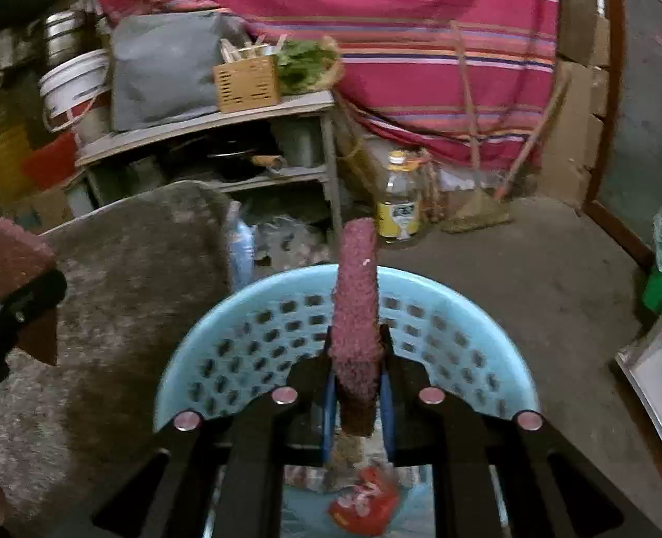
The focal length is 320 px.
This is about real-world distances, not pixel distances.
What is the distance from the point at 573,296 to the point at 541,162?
73.8cm

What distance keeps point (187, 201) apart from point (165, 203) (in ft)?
0.12

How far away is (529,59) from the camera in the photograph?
92.9 cm

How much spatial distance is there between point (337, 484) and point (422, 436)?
1.120ft

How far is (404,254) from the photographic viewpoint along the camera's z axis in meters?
1.11

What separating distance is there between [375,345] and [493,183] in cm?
142.6

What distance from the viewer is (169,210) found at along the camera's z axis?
0.43 meters

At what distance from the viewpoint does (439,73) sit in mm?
999

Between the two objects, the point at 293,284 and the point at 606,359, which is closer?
the point at 293,284

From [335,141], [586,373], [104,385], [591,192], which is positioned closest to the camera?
[104,385]

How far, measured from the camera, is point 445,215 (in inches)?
48.35

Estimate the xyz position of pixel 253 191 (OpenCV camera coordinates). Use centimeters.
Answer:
(-26.0, -25.2, 102.3)

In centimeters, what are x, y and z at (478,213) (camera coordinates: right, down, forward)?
(58.7, -21.8, 117.9)

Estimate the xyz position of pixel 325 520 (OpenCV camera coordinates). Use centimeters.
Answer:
(-1.3, 29.2, 28.9)

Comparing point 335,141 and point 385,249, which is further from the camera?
point 385,249

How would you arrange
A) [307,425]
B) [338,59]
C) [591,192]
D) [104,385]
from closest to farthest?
[307,425] → [104,385] → [338,59] → [591,192]

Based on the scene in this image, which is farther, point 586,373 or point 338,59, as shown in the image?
point 338,59

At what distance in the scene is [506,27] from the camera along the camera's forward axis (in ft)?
2.81

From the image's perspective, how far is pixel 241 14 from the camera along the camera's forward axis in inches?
31.97

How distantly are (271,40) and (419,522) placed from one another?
4.090 feet

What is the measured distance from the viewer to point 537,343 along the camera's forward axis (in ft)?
2.50

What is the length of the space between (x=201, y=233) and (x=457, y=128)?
1.11m

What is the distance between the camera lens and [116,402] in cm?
19.5
